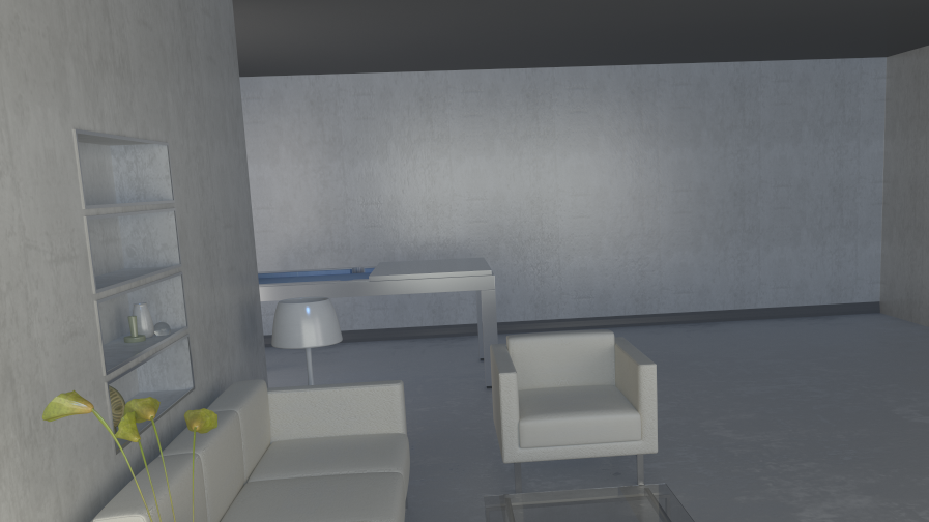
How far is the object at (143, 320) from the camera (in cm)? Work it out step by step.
Opposite edges: (139, 302), (148, 337)
True size: about 13.7 cm
Apparent size = sqrt((148 - 139)^2 + (337 - 302)^2) = 36 px
Focal length: about 920 px
Distance = focal length * true size / apparent size = 920 * 13.7 / 36 = 350.1 cm
